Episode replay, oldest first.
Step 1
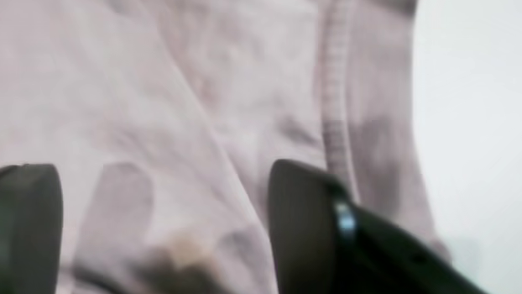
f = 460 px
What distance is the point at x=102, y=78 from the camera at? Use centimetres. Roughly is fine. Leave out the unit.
17

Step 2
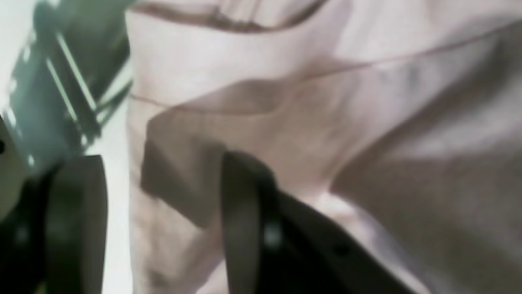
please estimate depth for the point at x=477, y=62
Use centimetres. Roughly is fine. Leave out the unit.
14

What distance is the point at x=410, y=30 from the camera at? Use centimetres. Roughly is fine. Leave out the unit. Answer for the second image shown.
14

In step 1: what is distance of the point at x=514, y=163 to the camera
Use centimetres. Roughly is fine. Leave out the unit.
17

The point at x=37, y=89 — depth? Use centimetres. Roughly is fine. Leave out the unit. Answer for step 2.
27

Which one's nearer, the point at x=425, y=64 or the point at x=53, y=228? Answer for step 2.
point at x=53, y=228

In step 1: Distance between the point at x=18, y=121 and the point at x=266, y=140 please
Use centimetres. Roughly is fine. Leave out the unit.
9

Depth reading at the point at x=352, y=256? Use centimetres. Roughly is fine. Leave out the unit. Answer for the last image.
8

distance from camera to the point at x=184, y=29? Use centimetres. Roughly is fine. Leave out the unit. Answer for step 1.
18

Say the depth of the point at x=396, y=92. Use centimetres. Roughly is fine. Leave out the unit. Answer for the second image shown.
15

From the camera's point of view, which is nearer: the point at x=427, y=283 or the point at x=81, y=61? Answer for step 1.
point at x=427, y=283

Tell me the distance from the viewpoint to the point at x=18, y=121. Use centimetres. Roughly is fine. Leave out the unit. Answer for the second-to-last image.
16

